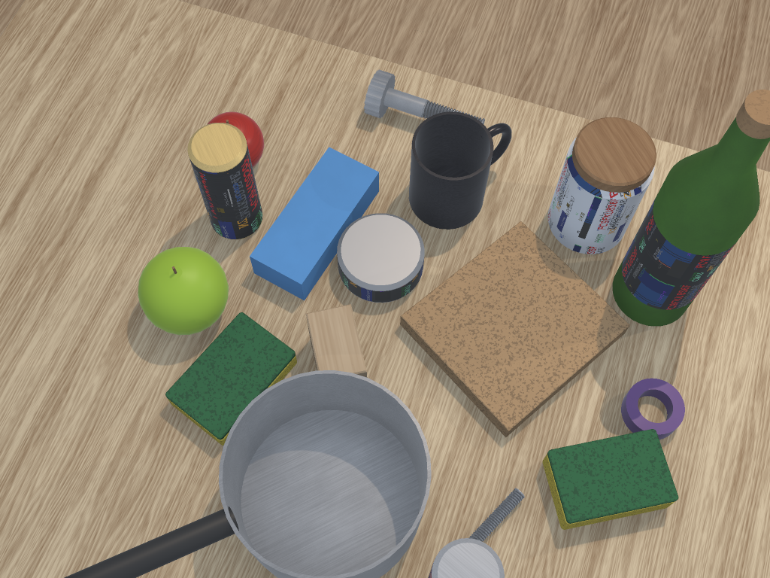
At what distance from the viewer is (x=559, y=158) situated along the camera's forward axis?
38.67 inches

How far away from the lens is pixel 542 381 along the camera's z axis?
85.2 cm

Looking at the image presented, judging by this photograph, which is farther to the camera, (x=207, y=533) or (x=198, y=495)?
(x=198, y=495)

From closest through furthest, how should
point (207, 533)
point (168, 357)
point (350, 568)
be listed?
1. point (207, 533)
2. point (350, 568)
3. point (168, 357)

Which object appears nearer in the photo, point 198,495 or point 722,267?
point 198,495

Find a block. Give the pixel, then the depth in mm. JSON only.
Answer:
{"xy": [336, 340], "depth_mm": 823}

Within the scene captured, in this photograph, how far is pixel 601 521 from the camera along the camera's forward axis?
81.8 cm

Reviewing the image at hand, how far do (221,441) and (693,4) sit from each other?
1.486 m

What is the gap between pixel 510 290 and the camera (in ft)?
2.922

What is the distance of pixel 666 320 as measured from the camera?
0.889 meters

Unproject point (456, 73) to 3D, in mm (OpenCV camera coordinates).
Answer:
(138, -419, 1803)

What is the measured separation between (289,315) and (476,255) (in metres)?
0.196

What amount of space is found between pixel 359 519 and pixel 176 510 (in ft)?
0.535

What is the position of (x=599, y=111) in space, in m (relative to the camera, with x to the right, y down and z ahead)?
(0.409, -0.337, 1.767)

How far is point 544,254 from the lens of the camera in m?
0.908

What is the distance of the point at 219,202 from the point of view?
34.16 inches

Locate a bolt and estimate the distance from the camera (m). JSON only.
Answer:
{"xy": [398, 99], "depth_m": 0.974}

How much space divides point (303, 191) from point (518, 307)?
0.788 ft

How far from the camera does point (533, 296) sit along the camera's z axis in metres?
0.888
